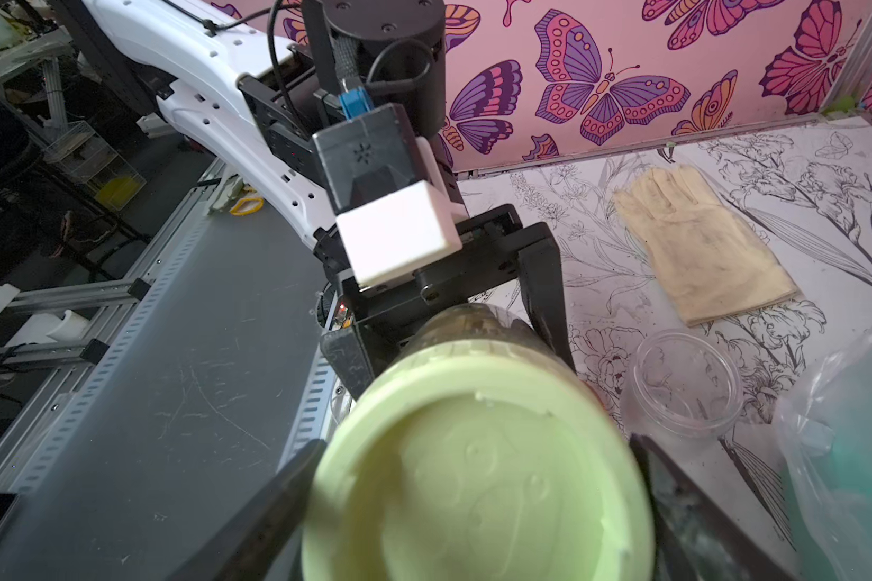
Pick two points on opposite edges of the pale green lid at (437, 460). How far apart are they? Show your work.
Actual size ≈ 6.1 cm
Edge pixels: (321, 460), (634, 460)
Apparent size = 634 − 321 = 313 px
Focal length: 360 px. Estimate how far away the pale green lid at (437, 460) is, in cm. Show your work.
Depth = focal length × actual size / apparent size = 360 × 6.1 / 313 = 7.0 cm
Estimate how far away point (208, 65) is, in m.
0.260
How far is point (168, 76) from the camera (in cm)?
33.5
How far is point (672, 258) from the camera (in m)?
0.465
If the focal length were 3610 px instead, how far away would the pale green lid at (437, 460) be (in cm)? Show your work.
Depth = focal length × actual size / apparent size = 3610 × 6.1 / 313 = 70.4 cm
